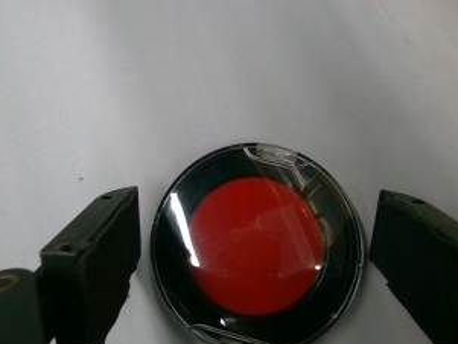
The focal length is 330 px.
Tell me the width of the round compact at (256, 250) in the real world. 6.2 centimeters
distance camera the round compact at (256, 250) 9.8 centimeters, roughly.
